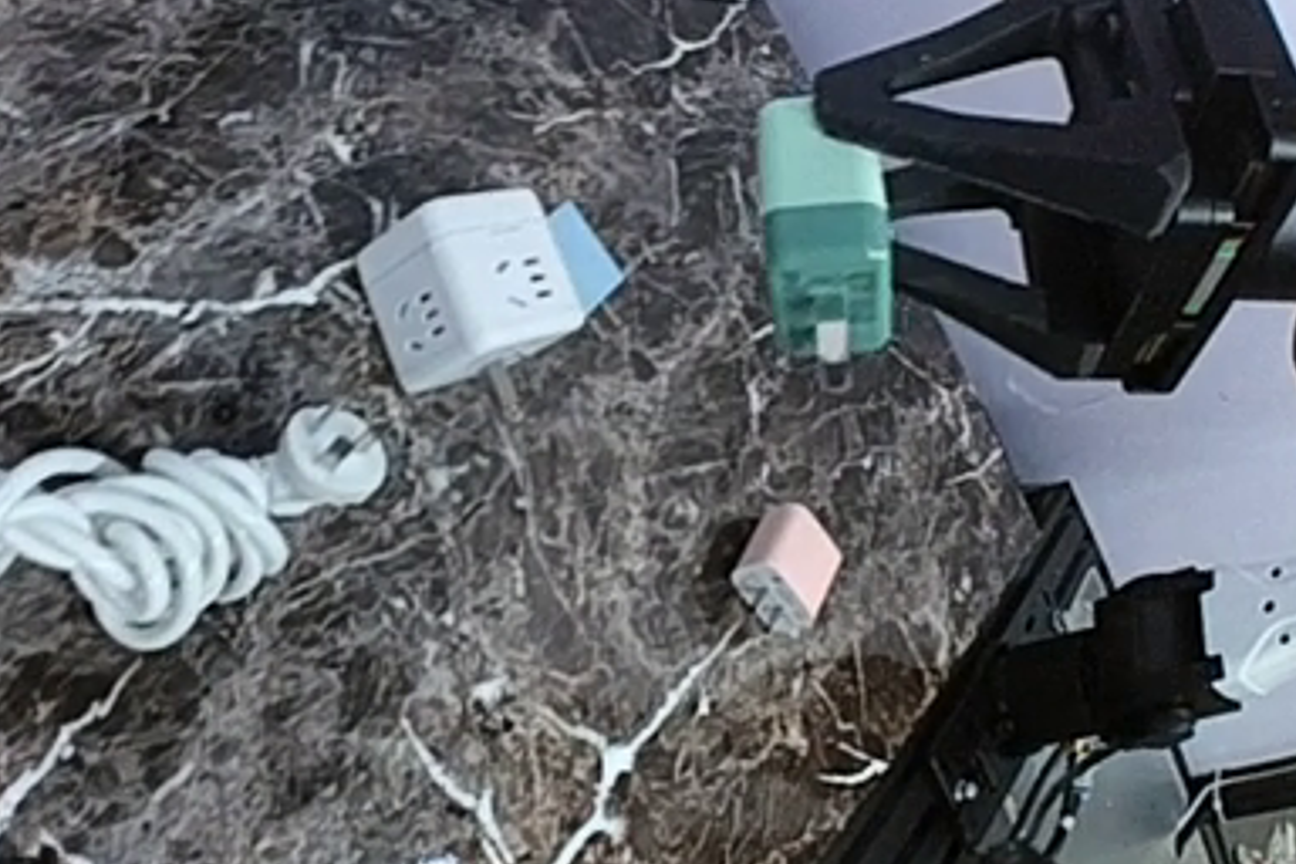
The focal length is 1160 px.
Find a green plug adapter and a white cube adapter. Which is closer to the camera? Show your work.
Green plug adapter: pixel (825, 207), depth ≈ 23.2 cm
White cube adapter: pixel (467, 278), depth ≈ 39.9 cm
Compare the depths: 23.2 < 39.9
Answer: green plug adapter
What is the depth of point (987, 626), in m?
0.638
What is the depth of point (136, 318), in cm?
37.6
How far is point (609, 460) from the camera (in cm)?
48.9
